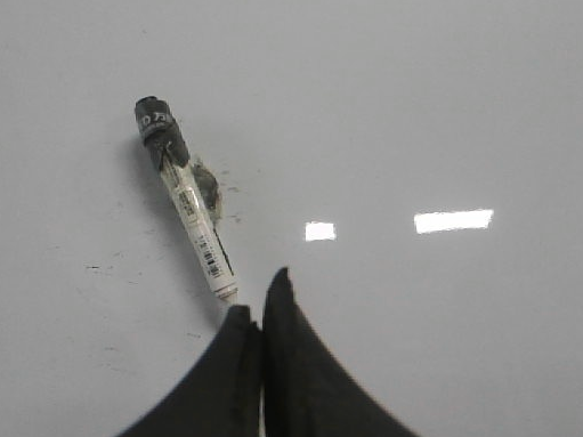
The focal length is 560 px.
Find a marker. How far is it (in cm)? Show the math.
Position in the image: (163, 139)
Opposite edges: (145, 99), (235, 294)
Apparent size = sqrt((235 - 145)^2 + (294 - 99)^2) = 215 px
Physical size: about 11.7 cm
Distance from the camera = focal length * physical size / apparent size = 560 * 11.7 / 215 = 30.5 cm
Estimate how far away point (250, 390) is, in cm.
9.8
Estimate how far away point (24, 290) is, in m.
0.322
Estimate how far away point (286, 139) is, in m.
0.330
